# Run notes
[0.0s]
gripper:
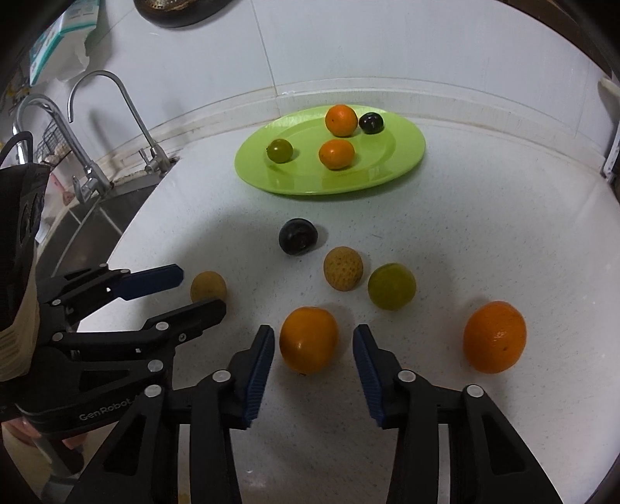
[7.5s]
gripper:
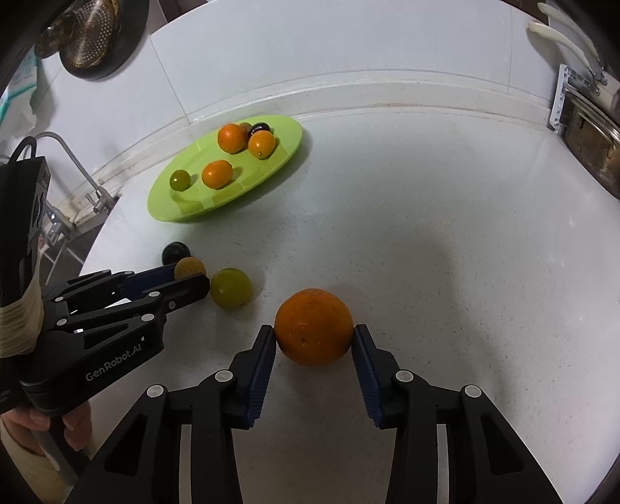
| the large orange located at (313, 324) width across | 3.8 cm. |
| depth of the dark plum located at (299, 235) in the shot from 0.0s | 16.2 cm. |
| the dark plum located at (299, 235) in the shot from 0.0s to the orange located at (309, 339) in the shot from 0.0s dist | 7.5 cm. |
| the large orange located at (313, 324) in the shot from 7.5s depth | 10.6 cm. |
